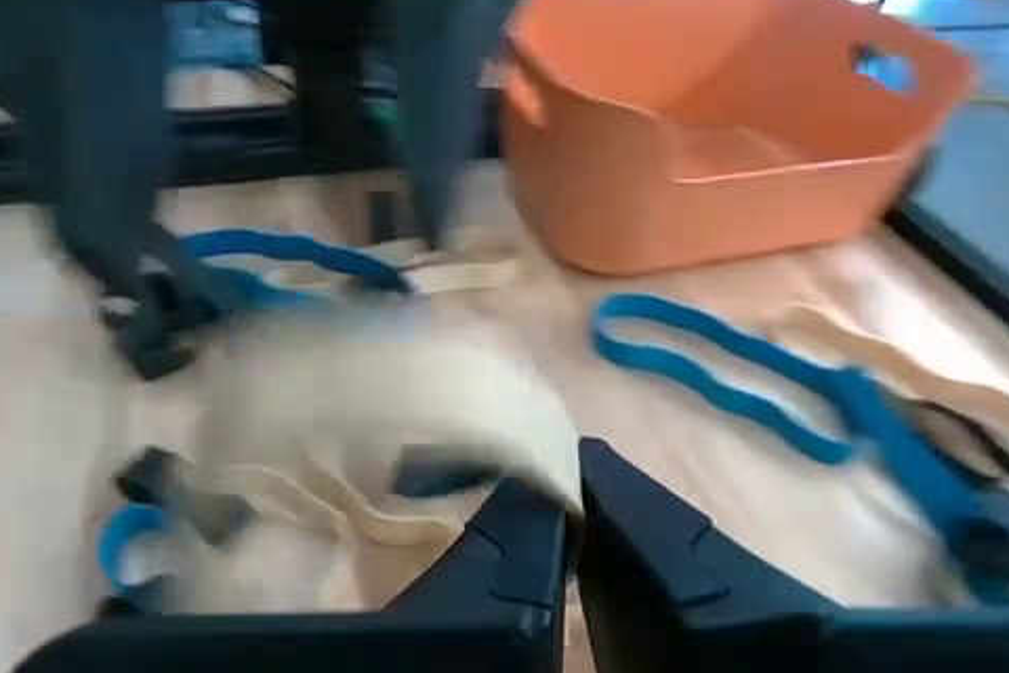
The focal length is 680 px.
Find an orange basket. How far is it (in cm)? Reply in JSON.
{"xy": [711, 144], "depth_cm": 54.1}
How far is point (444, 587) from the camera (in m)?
0.061
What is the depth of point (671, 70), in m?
0.520
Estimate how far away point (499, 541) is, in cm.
7.0
